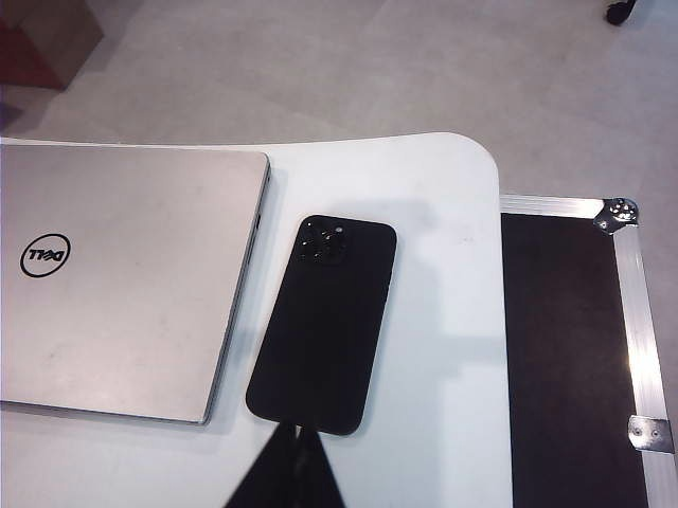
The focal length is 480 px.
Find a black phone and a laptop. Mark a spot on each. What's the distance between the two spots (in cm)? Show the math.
Black phone: pixel (309, 381), depth: about 32.6 cm
Laptop: pixel (128, 240), depth: about 38.6 cm
Gap across the image: about 17.8 cm
Depth gap = 38.6 - 32.6 = 6.0 cm
Straight-line distance = sqrt(gap across the image^2 + depth gap^2) = sqrt(17.8^2 + 6.0^2) = 18.8 cm
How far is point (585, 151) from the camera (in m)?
1.257
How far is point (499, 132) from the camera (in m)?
1.316
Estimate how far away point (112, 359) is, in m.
0.338
